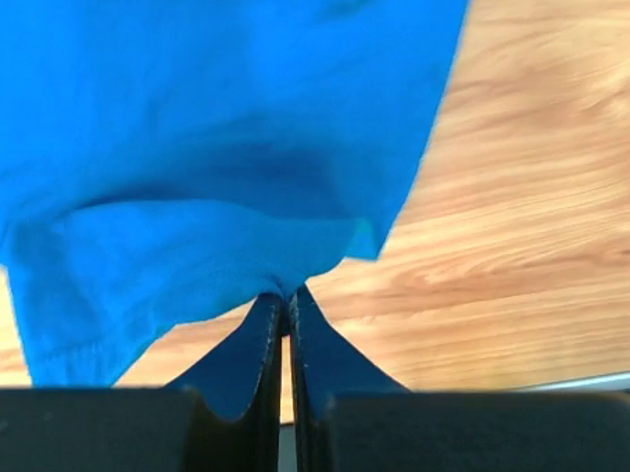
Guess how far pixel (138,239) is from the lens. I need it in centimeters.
About 23.6 cm
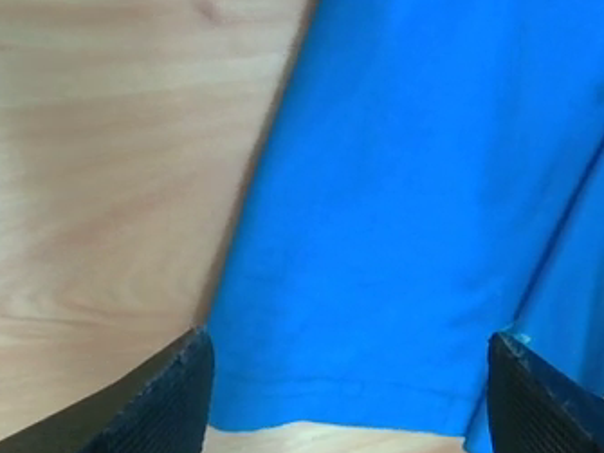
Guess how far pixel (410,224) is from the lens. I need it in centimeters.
About 27.0 cm
